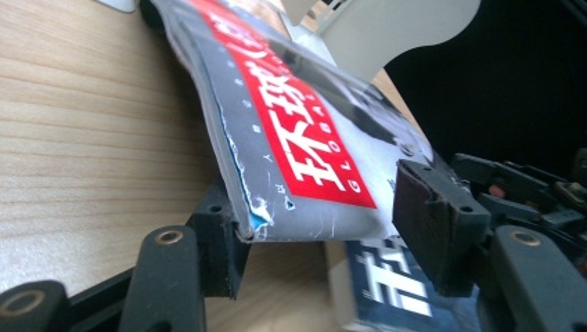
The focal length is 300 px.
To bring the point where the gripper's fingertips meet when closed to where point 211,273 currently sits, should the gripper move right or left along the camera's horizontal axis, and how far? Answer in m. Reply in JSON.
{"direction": "left", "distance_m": 0.030}

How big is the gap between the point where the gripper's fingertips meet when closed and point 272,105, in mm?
35

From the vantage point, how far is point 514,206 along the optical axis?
8.84 inches

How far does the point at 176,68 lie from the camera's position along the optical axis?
18.4 cm

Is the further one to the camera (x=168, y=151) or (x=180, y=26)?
(x=168, y=151)

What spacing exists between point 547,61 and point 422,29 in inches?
38.63

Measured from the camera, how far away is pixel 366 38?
37.6 centimetres

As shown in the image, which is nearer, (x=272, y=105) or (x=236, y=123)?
(x=236, y=123)

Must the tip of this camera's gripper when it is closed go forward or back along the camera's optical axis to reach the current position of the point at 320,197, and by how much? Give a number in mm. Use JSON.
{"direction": "back", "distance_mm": 22}

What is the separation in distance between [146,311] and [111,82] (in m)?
0.135

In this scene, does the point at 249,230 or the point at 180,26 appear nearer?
the point at 249,230

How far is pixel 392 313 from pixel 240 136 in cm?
8.6

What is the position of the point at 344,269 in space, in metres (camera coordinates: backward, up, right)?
(-0.110, -0.038, 0.018)

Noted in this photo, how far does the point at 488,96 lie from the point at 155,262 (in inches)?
51.42

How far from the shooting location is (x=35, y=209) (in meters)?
0.100

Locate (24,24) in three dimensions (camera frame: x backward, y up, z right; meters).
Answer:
(-0.131, 0.062, -0.118)

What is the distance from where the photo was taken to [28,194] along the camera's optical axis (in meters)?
0.101

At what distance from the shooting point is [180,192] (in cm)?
14.3

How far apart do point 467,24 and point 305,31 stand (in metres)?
0.186

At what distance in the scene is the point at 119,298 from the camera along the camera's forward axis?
0.063 metres

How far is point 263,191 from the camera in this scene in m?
0.079

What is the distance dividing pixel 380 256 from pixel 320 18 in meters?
0.386

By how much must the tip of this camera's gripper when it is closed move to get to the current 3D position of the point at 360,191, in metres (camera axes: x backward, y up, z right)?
(-0.003, -0.002, 0.016)

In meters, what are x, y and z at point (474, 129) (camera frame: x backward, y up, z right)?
(-1.121, 0.138, 0.676)

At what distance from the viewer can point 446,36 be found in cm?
31.6

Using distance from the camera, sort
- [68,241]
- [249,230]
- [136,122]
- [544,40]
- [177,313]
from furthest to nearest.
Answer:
[544,40] > [136,122] > [68,241] > [249,230] > [177,313]

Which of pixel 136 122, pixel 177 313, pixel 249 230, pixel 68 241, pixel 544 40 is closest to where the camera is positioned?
pixel 177 313
